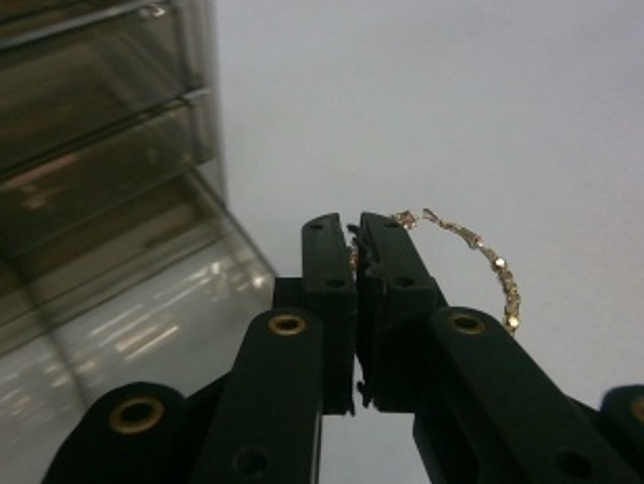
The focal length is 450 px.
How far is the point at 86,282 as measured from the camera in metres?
0.177

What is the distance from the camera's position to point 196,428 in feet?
0.196

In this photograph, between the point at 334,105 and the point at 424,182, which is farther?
the point at 334,105

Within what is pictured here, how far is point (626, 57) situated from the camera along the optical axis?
314 millimetres

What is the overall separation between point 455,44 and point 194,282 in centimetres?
23.5

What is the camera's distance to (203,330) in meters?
0.174

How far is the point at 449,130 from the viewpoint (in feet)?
0.831

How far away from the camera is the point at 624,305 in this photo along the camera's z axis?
0.668 feet

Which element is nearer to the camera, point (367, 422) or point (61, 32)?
point (61, 32)

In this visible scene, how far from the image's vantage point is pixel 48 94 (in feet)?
0.373

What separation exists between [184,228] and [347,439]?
10.9 cm

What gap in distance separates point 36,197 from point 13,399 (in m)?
0.075

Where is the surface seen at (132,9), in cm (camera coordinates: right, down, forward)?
(-4.9, -6.0, 11.3)

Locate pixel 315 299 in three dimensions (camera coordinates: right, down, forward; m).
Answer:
(-0.001, 0.010, 0.079)

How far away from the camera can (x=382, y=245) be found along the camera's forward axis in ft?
0.308

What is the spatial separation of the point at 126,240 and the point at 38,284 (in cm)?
3.7

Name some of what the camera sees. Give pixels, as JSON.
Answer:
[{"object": "thin gold chain", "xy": [501, 276]}]

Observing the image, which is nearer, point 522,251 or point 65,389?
point 65,389
